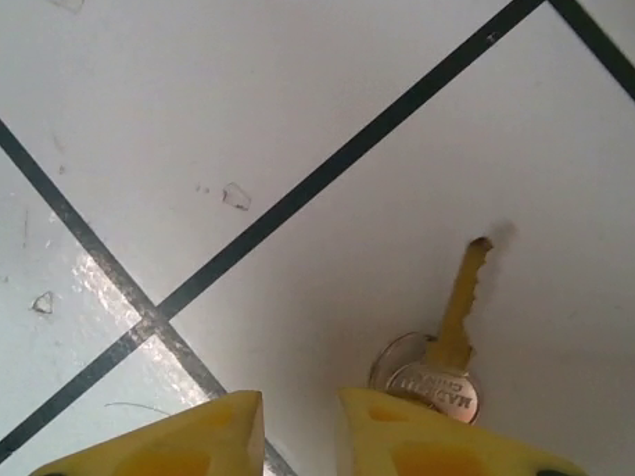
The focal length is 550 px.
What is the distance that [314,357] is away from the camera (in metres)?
0.112

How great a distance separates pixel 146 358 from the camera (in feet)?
0.378

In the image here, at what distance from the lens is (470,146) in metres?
0.105

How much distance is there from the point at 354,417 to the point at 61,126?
3.24 inches

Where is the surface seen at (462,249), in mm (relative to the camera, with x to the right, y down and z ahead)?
(28, 2, 107)

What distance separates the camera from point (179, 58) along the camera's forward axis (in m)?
0.107

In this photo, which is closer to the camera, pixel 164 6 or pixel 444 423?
pixel 444 423

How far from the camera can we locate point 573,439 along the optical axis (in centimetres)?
11.0

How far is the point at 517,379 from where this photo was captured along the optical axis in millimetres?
110

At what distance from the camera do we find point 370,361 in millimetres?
111

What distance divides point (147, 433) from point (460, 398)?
2.46 inches

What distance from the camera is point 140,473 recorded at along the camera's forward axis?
0.071 m

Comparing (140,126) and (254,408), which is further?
(140,126)

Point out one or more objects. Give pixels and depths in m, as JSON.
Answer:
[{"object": "key", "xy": [447, 344], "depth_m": 0.109}]

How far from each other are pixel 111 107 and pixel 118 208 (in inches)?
0.82

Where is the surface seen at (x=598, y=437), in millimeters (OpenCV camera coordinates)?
(54, 39, 110)

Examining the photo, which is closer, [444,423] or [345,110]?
[444,423]
